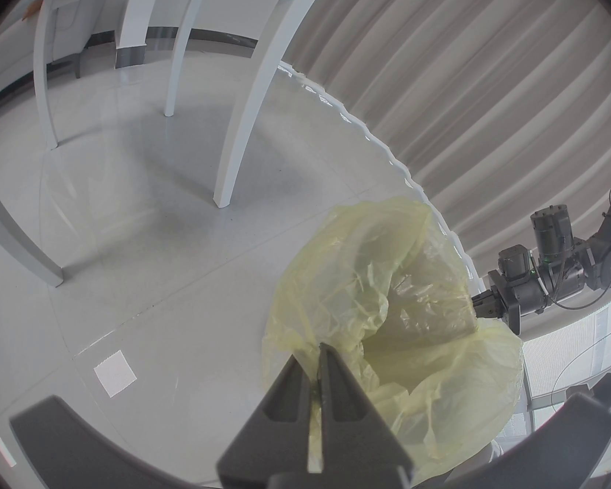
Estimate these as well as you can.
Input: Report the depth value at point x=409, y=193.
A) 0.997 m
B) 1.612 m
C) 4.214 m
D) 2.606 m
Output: A
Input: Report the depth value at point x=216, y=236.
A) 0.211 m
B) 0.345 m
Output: B
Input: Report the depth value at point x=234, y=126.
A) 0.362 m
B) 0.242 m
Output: B
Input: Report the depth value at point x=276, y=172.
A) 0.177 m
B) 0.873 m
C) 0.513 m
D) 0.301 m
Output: C
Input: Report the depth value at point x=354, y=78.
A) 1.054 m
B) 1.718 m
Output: A
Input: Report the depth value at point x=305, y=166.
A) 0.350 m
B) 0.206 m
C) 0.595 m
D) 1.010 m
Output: C
